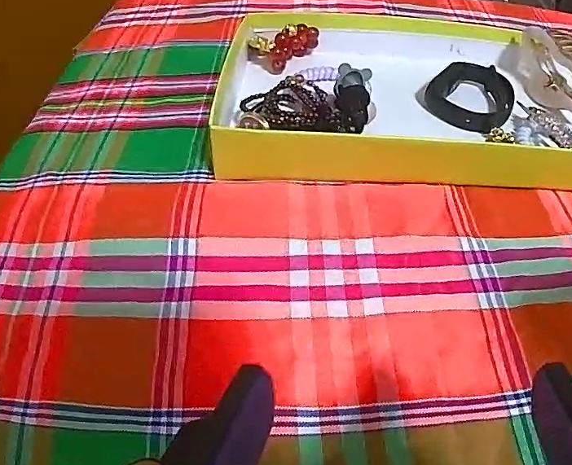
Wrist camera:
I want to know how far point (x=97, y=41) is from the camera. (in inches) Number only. 16
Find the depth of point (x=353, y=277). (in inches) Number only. 9
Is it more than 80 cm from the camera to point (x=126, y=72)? no
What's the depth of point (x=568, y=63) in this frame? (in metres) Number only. 0.28
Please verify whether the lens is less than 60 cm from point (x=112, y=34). yes
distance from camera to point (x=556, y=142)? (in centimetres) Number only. 28
